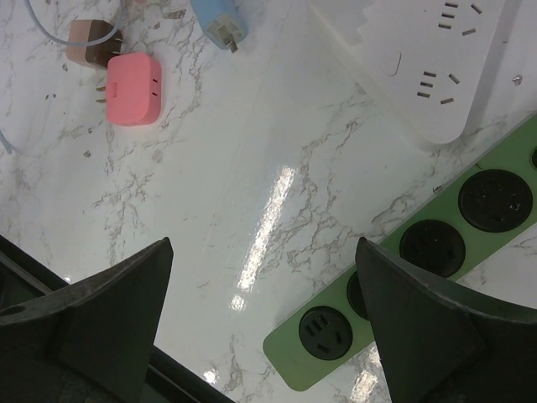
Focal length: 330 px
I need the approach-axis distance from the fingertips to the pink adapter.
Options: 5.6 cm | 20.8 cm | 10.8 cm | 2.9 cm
20.8 cm
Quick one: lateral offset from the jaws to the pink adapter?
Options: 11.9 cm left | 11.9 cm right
11.9 cm left
